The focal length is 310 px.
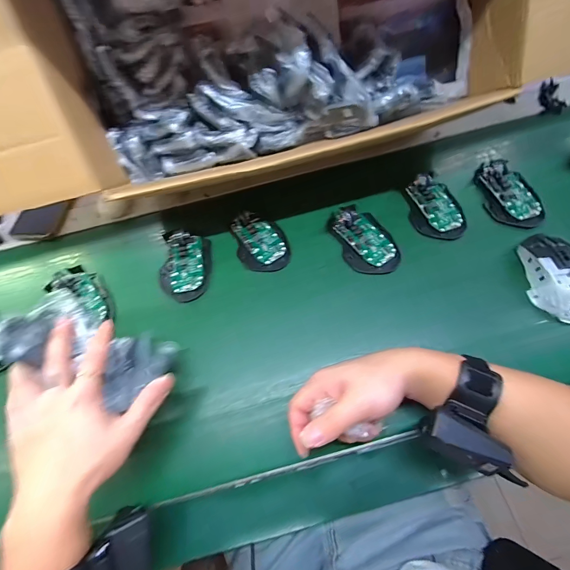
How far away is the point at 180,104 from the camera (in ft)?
1.339

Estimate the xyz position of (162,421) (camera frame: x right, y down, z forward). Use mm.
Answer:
(-156, 174, 398)

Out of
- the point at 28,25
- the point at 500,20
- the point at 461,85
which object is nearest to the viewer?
the point at 28,25

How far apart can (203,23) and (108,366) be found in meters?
0.453

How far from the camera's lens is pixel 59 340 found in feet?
1.050

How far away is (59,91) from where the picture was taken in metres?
0.315

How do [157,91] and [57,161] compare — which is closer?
[57,161]

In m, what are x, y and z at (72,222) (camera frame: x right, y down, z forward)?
(-0.338, -0.099, 0.500)

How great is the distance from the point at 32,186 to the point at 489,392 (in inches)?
20.31

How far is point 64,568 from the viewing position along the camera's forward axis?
0.763ft

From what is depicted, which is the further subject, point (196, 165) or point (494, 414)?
point (196, 165)

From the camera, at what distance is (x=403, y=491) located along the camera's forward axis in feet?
1.067

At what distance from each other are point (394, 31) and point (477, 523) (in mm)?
712

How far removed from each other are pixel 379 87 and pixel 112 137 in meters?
0.355

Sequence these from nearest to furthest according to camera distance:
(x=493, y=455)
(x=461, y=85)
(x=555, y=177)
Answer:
(x=493, y=455) < (x=461, y=85) < (x=555, y=177)

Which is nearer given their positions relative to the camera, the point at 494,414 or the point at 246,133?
the point at 494,414

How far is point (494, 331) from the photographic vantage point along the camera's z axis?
44.2 centimetres

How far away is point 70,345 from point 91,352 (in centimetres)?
2.7

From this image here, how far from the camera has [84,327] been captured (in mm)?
338

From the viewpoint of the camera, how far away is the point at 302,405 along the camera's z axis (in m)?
0.316

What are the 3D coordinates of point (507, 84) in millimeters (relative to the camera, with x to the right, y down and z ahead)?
(265, -238, 374)

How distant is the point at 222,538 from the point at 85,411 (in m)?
0.184

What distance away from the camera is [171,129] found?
406 mm
